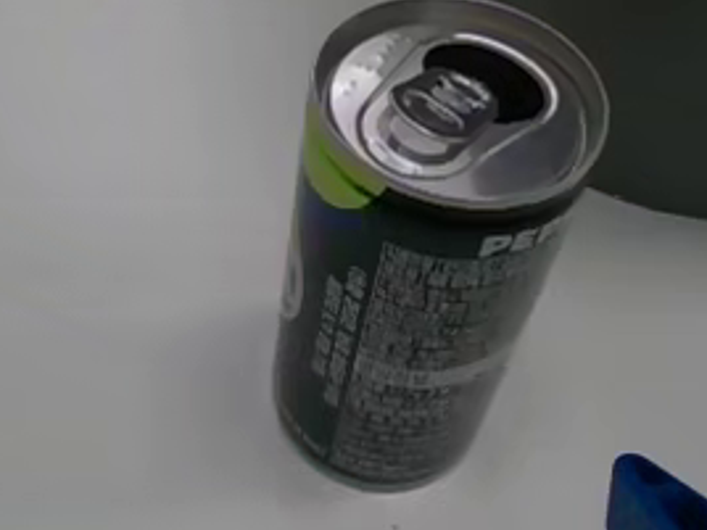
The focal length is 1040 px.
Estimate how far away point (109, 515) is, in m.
0.236
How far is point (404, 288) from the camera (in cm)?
18.6
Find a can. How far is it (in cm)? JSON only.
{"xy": [433, 183], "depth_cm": 17.4}
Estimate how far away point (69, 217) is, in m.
0.293
